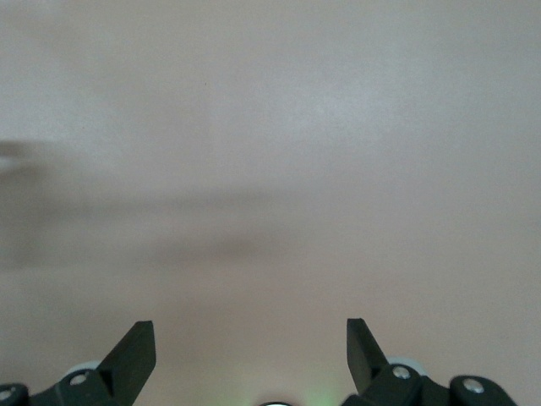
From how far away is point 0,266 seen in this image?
0.671 m

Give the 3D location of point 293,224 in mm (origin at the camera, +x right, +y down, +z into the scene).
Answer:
(41, 39, 635)

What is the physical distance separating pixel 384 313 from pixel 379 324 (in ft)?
0.083

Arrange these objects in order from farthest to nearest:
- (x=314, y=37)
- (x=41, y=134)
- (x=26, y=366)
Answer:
(x=26, y=366) → (x=41, y=134) → (x=314, y=37)

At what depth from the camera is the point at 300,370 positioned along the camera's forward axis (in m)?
0.689

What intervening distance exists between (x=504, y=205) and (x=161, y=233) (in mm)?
660

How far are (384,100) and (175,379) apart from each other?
0.711 metres

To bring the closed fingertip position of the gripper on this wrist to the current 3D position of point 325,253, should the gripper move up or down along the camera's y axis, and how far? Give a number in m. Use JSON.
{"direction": "down", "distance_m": 0.036}

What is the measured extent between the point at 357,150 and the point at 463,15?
0.287 m

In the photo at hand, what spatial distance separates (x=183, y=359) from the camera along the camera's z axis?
69.5 cm

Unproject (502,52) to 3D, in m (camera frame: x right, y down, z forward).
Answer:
(0.401, -0.264, 0.566)

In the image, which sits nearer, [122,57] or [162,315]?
[122,57]

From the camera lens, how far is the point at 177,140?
61.6 cm

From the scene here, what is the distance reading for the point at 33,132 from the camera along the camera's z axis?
622mm

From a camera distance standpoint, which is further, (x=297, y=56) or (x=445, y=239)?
(x=445, y=239)

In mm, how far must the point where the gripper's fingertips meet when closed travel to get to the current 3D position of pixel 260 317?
536

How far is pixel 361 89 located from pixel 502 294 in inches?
19.30

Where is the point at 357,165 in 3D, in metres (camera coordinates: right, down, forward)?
(0.158, -0.073, 0.610)

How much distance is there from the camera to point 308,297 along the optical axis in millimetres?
659

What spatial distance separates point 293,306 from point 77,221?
46.7cm

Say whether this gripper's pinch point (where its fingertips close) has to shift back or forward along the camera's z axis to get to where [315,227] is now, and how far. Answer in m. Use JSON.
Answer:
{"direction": "forward", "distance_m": 0.470}

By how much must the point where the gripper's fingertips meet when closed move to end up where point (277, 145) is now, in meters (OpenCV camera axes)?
(0.020, -0.170, 0.446)

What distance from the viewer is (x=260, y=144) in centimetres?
61.1

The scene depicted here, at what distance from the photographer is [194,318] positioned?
0.677 meters

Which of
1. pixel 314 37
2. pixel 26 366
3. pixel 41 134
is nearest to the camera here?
pixel 314 37

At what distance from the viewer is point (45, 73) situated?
0.603 metres

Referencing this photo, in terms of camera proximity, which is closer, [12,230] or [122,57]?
[122,57]
